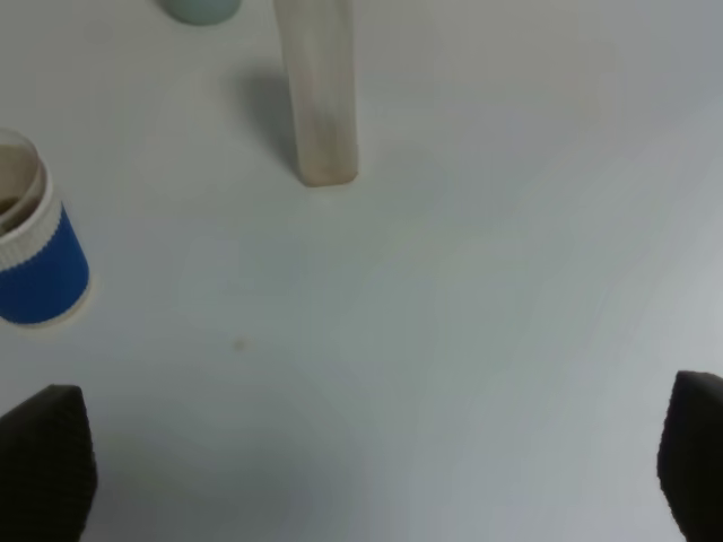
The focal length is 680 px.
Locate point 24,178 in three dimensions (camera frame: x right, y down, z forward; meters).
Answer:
(-0.177, -0.051, 0.363)

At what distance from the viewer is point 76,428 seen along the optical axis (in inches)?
4.40

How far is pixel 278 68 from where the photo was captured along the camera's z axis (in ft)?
1.791

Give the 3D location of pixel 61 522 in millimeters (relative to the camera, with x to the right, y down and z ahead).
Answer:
(-46, 38, 107)

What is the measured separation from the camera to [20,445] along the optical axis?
0.095 metres

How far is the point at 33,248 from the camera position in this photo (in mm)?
351

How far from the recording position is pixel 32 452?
0.321 ft

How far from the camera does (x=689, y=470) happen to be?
0.373ft

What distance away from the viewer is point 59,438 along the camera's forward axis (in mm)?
105

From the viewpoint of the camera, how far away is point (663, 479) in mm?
123

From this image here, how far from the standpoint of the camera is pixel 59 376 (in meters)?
0.379
